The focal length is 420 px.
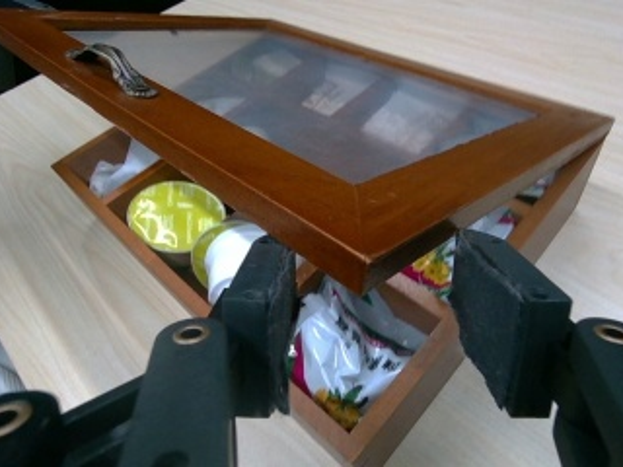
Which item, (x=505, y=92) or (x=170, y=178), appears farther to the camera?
(x=170, y=178)

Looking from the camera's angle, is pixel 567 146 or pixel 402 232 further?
pixel 567 146

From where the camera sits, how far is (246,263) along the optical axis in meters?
0.081

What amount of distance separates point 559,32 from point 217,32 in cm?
29.6

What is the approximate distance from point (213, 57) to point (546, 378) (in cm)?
23.6

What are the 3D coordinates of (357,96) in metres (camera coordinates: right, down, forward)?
(0.023, -0.068, 0.209)

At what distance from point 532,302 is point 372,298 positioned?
0.386 feet

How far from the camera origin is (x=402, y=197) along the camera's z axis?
9.7 centimetres

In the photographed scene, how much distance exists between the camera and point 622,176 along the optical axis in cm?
24.9

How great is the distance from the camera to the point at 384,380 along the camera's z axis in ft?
0.541

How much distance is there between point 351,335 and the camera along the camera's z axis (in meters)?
0.174

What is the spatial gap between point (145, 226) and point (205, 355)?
19.1cm

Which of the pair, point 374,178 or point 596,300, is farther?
point 596,300

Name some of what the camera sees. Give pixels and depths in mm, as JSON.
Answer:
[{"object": "printed sachet", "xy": [345, 359], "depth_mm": 170}]

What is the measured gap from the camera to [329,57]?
274 mm

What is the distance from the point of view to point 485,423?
17.9cm

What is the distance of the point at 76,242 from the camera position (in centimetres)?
30.4

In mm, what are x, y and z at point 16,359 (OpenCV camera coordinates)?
(-167, 72, 250)
